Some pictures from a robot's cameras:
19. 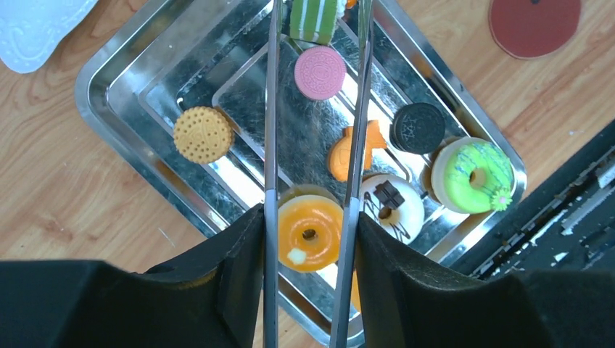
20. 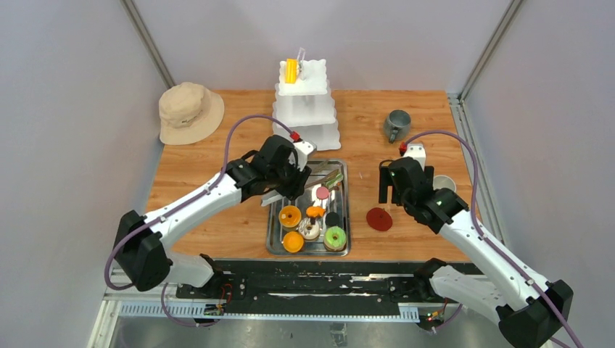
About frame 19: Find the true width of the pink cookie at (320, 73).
~1.8 inches
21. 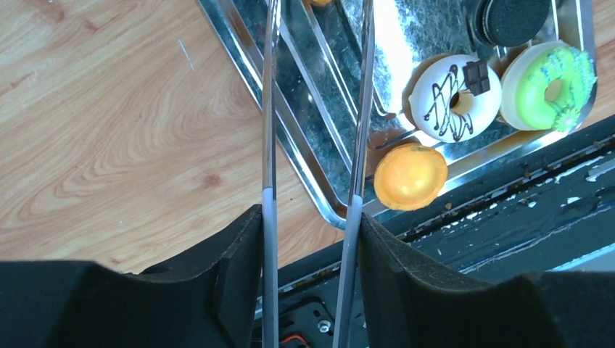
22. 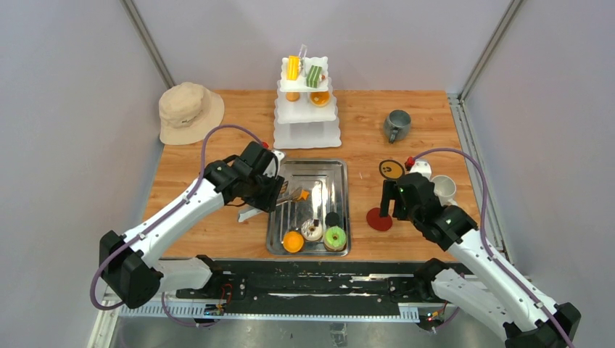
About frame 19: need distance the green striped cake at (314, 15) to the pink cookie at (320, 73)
~1.8 inches
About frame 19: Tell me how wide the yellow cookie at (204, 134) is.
~1.9 inches
